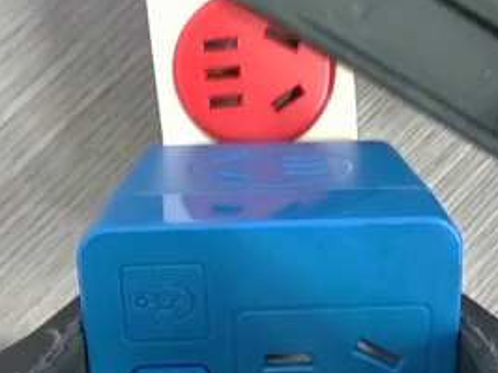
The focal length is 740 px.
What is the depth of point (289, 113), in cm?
16.8
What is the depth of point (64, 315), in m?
0.123
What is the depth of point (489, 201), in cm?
29.1
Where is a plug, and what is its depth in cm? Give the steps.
Position in the image: (270, 287)
Endpoints: (89, 350), (458, 336)
Apparent size = √((458 - 89)² + (350 - 336)²) = 369 px
Actual size ≈ 5.7 cm
Distance = focal length × actual size / apparent size = 740 × 5.7 / 369 = 11.4 cm
